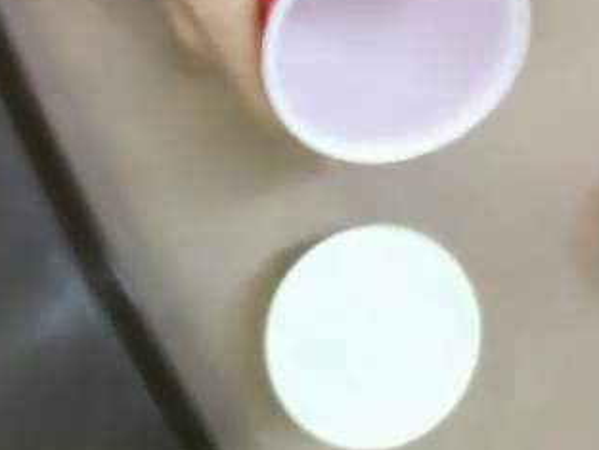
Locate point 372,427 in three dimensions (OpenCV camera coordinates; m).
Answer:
(0.036, 0.100, 0.332)

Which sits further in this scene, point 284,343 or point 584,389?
point 584,389

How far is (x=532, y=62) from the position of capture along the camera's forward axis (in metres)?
0.40

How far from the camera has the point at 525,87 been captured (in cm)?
39.4

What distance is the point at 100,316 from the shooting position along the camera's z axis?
0.34 m

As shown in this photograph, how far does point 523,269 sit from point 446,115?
15.9 centimetres

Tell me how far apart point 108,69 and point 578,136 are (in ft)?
0.90

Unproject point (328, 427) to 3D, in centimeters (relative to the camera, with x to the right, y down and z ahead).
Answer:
(1.4, 9.7, 32.4)

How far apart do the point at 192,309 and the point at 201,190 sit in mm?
61

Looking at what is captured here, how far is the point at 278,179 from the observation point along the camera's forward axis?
0.36m

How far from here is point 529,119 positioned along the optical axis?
0.40 meters

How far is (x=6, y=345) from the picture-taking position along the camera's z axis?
1.081 feet

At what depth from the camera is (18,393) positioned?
332 mm

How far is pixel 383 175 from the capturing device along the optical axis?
0.38 meters

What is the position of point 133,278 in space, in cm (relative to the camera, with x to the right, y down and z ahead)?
(-8.5, 2.6, 34.9)

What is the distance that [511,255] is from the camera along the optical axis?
395 mm

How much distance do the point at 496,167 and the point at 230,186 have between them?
6.06 inches

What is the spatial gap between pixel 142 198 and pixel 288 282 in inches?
3.53

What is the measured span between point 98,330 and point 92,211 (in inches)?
2.39
